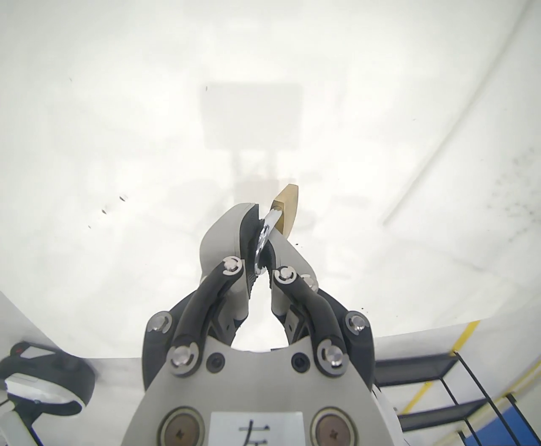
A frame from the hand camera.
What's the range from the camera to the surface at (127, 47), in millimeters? 114 millimeters
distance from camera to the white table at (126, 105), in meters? 0.131 meters
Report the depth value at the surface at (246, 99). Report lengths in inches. 5.2 inches
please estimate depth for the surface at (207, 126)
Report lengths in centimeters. 13.9 centimeters
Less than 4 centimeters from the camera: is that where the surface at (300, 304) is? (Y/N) N
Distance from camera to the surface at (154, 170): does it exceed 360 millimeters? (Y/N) N
